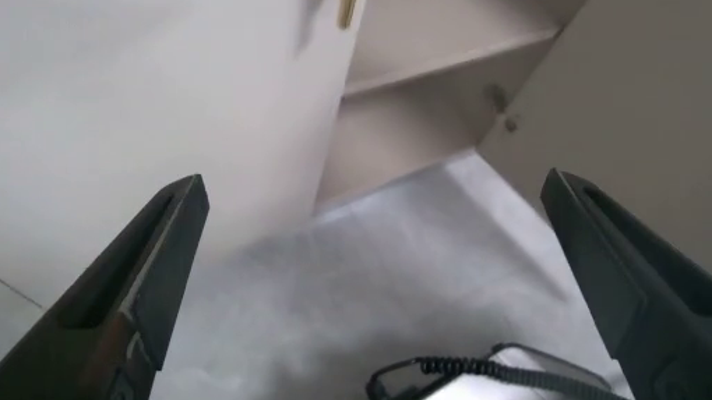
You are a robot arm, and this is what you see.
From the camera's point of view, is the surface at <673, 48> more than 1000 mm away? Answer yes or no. No.
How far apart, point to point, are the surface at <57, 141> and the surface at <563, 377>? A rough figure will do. Roughly 628 mm.
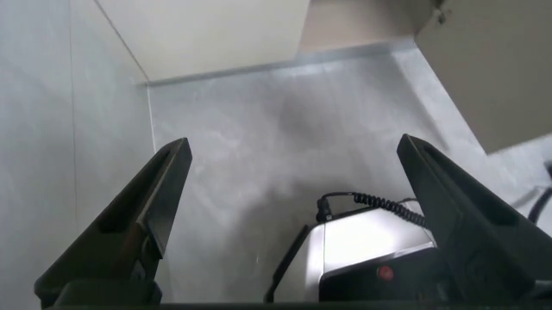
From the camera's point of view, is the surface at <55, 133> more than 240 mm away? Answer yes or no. Yes.
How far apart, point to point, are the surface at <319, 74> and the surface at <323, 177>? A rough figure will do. Roughly 344 mm.
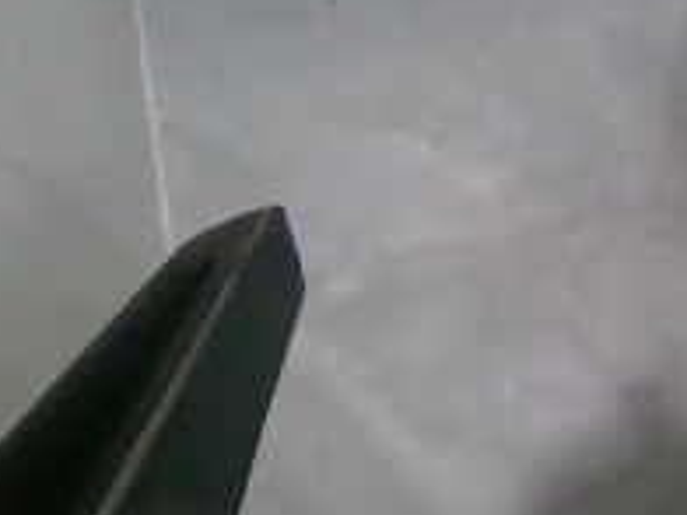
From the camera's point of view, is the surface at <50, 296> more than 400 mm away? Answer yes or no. Yes.
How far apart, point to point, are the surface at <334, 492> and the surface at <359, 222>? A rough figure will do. Roughly 193 mm.
